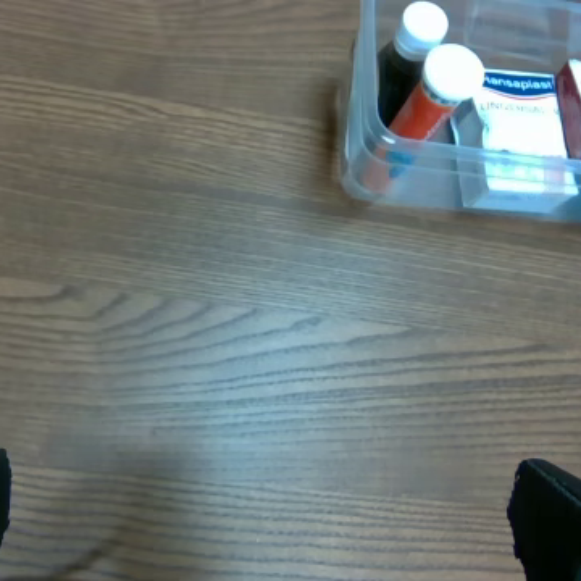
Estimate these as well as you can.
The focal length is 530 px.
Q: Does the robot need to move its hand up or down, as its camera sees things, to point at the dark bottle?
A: Needs to go up.
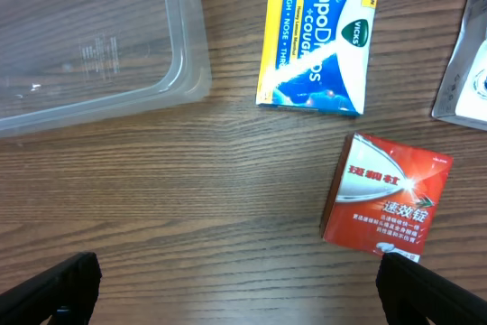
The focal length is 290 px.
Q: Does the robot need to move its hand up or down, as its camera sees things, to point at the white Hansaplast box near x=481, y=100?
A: Needs to go up.
